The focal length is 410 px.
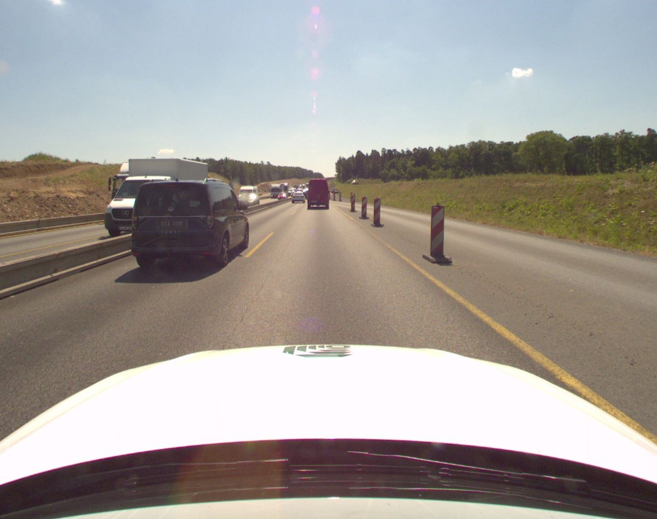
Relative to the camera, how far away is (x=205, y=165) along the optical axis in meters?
19.9

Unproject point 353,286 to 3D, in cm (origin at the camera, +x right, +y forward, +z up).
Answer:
(39, 667, -40)

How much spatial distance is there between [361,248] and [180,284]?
534 cm

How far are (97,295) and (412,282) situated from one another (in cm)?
492

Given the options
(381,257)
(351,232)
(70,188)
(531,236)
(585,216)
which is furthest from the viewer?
(70,188)

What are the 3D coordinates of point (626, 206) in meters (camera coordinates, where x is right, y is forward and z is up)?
(11.63, 16.48, 2.11)

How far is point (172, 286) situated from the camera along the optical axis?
6.92 m

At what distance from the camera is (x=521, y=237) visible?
44.1 feet

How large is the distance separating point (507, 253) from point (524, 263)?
4.29 ft

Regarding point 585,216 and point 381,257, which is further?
point 585,216

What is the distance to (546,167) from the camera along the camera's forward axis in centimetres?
2594

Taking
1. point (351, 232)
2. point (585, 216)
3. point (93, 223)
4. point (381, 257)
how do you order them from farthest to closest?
1. point (93, 223)
2. point (585, 216)
3. point (351, 232)
4. point (381, 257)

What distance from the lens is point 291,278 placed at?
23.9 feet

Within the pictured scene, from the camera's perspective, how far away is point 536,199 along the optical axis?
75.5 feet

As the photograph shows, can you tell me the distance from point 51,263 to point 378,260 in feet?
20.7

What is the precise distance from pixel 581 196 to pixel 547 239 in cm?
919

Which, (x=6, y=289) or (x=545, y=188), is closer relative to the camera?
(x=6, y=289)

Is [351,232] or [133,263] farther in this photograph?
[351,232]

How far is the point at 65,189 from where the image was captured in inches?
2519

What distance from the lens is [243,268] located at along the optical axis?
8452 millimetres

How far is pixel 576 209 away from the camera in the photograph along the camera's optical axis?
19.0 m

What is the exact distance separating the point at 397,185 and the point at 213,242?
62.5 metres

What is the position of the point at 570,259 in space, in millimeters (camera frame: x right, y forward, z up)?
(5210, 9240, 47)
